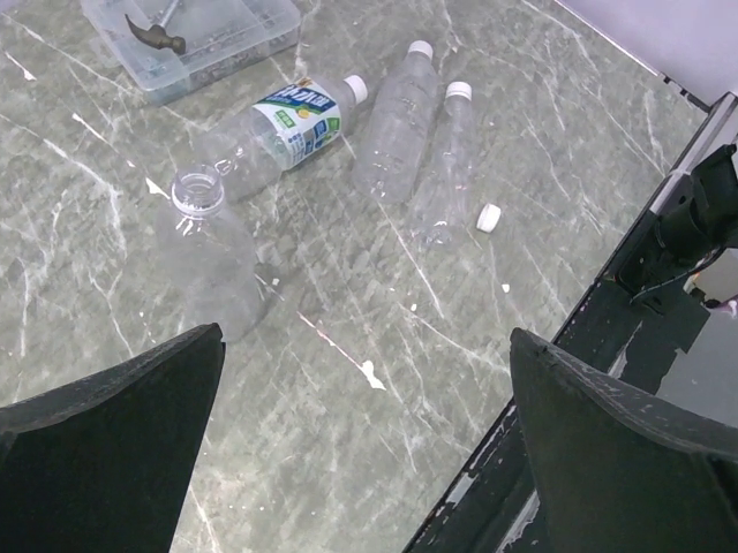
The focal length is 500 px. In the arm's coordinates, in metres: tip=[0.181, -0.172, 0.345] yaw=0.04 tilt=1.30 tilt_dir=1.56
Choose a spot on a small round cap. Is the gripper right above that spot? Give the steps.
Small round cap: at (489, 216)
Where the gripper would land: (316, 441)
Gap right in the image ≈ 0.171 m
Gap up in the image ≈ 0.235 m
Image right, in the arm's axes = (cos(yaw), sin(yaw)) = (cos(0.04), sin(0.04)) = (0.999, 0.040)
Image up, in the arm's axes = (-sin(yaw), cos(yaw)) = (-0.040, 0.999)
Move = gap right × image right + gap up × image up = 0.171 × (0.999, 0.040) + 0.235 × (-0.040, 0.999) = (0.161, 0.242) m
Target = tip + move = (0.181, -0.172) + (0.161, 0.242) = (0.342, 0.070) m
Length of the move = √(0.161² + 0.242²) = 0.291 m
Lined up (within 0.02 m)? 0.291 ≥ 0.02, so no
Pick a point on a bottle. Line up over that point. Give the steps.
Bottle: at (394, 141)
Where the gripper would land: (316, 441)
Gap right in the image ≈ 0.058 m
Gap up in the image ≈ 0.288 m
Image right, in the arm's axes = (cos(yaw), sin(yaw)) = (cos(0.04), sin(0.04)) = (0.999, 0.040)
Image up, in the arm's axes = (-sin(yaw), cos(yaw)) = (-0.040, 0.999)
Move = gap right × image right + gap up × image up = 0.058 × (0.999, 0.040) + 0.288 × (-0.040, 0.999) = (0.046, 0.290) m
Target = tip + move = (0.181, -0.172) + (0.046, 0.290) = (0.227, 0.118) m
Length of the move = √(0.046² + 0.290²) = 0.294 m
Lined up before moving (within 0.02 m)? 0.294 ≥ 0.02, so no
